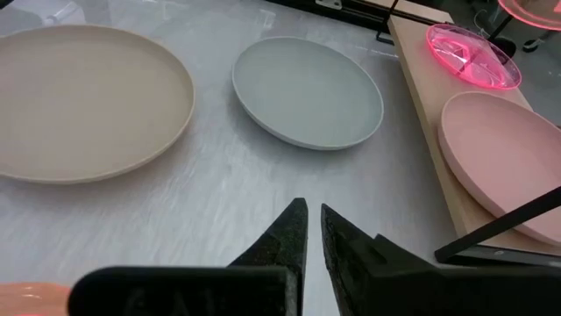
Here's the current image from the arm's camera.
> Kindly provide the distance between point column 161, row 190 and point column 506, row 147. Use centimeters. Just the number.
38.0
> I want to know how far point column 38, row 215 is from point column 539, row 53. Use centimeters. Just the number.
379.9
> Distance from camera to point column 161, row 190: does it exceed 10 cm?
yes
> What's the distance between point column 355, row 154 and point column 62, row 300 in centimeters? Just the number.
29.0
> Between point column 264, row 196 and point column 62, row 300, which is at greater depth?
point column 264, row 196
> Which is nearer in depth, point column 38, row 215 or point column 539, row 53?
point column 38, row 215
